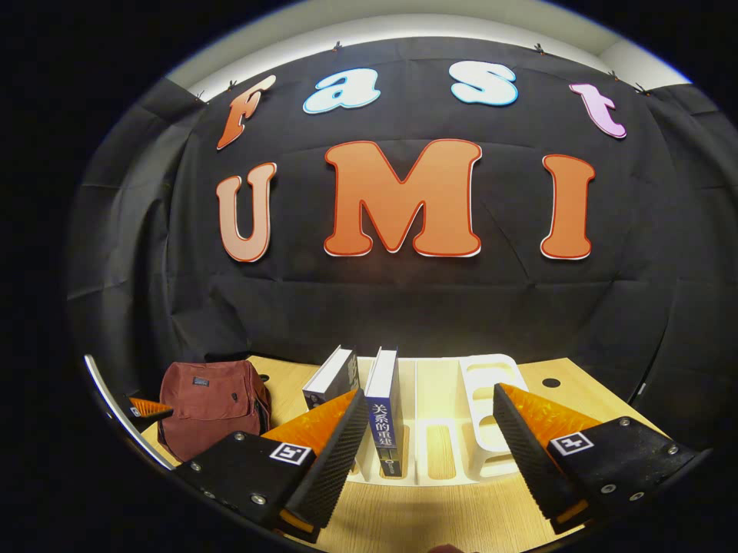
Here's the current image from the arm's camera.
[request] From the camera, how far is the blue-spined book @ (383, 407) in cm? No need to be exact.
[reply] 23cm.
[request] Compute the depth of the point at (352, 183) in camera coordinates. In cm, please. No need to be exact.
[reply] 52cm.
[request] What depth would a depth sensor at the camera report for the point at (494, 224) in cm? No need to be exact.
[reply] 46cm.
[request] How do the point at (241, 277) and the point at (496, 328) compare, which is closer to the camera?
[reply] The point at (496, 328).
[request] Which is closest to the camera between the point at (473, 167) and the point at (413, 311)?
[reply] The point at (473, 167).
